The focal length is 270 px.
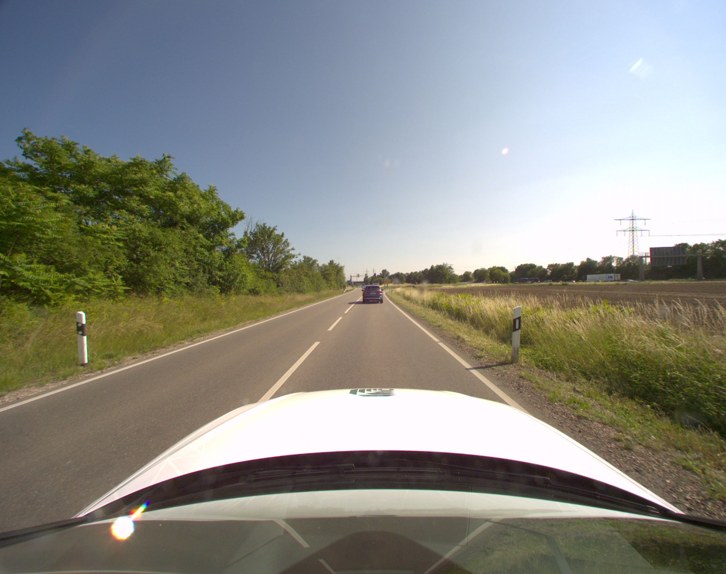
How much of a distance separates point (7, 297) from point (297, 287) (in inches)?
977

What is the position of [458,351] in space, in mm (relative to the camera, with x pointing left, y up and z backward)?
(-2078, -1493, -6244)

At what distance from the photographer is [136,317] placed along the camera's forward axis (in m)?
8.63

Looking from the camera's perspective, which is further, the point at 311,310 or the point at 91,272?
the point at 311,310

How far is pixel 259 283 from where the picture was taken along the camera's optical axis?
72.7 feet

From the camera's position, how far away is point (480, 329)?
9.48m

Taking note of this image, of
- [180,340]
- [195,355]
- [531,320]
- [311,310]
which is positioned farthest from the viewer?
[311,310]

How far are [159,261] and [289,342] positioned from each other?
833 centimetres

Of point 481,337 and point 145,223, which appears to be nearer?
point 481,337

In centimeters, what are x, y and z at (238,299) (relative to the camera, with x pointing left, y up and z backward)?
(877, -92, -1838)

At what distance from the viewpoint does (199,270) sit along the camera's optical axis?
1570 cm

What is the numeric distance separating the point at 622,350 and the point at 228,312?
1304 cm

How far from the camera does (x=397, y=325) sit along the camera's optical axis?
409 inches

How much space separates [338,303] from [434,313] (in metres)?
11.4

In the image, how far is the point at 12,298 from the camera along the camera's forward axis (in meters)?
7.79

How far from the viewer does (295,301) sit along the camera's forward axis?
24830 mm

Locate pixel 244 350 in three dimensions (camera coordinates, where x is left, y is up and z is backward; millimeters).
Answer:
(2996, -1554, -6588)

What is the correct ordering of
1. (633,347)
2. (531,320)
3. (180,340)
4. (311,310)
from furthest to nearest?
(311,310) → (180,340) → (531,320) → (633,347)

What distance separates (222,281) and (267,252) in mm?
11215

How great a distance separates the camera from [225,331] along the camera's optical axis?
9.77 meters

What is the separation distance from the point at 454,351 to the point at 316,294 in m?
34.4

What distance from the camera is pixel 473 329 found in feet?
31.7
